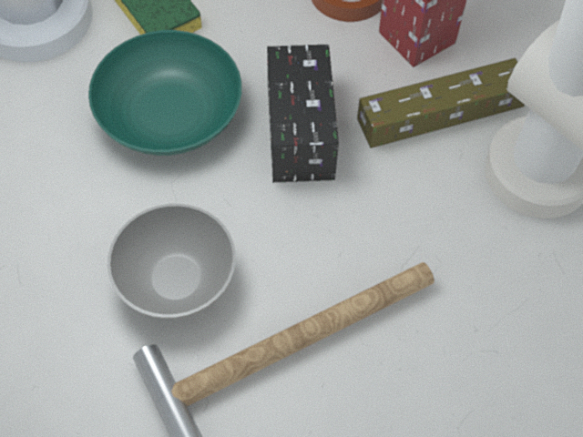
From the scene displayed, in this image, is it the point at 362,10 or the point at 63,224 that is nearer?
the point at 63,224

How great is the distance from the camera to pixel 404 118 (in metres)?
0.988

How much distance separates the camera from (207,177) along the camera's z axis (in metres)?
0.995

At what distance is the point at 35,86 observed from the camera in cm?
105.4

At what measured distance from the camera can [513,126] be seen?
99.1cm

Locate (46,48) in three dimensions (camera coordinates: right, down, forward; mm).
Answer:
(-285, -198, 1055)

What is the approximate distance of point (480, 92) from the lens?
1008 mm

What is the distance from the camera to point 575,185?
3.131 feet

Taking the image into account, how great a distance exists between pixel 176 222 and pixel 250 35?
0.934 feet

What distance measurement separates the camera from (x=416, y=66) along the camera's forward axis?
3.529ft

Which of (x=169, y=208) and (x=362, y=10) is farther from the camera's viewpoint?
(x=362, y=10)

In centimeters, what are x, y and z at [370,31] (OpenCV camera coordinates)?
(9.6, -22.8, 110.2)

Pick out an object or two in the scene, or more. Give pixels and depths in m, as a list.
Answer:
- hammer (264,350): 0.868 m

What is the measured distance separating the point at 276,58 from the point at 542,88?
0.962 feet

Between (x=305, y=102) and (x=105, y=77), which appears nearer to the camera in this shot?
(x=305, y=102)

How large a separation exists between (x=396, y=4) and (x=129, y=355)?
49.1 centimetres

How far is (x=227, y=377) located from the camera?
858 millimetres

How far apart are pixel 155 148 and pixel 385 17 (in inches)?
12.37
